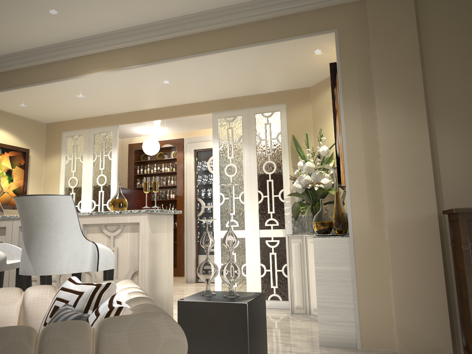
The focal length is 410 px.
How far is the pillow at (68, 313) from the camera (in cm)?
116.8
